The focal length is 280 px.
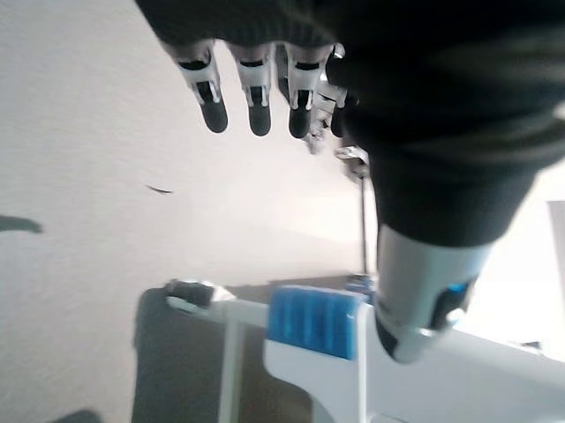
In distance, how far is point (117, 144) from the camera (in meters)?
0.569

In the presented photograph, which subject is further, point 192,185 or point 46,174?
point 192,185

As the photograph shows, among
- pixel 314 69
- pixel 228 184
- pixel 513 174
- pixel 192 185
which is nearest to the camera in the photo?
pixel 513 174

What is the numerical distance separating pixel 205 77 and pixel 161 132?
0.590 metres

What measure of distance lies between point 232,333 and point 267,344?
0.269 m

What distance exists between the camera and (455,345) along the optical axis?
0.270 m

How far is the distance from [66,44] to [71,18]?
0.176 feet

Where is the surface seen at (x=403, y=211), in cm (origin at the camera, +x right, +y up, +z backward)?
(3.2, 0.4, -7.6)

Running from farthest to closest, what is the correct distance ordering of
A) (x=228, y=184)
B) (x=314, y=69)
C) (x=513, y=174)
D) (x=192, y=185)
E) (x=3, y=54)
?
(x=228, y=184)
(x=192, y=185)
(x=3, y=54)
(x=314, y=69)
(x=513, y=174)

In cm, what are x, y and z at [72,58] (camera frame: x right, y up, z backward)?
(-39.5, 31.1, -51.1)

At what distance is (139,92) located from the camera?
0.607m

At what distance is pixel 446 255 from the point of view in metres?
0.078

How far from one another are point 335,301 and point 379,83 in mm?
288

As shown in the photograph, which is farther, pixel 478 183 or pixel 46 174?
pixel 46 174

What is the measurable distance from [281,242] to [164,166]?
46.7cm

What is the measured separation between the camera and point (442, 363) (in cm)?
27.1

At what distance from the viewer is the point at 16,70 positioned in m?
0.445

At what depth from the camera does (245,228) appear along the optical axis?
0.845 metres

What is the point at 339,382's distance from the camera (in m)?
0.302

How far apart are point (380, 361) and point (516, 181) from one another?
27.9cm

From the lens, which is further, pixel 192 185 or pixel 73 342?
pixel 192 185

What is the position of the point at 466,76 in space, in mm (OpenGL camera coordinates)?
(33, 28, -52)

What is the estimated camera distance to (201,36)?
0.273ft
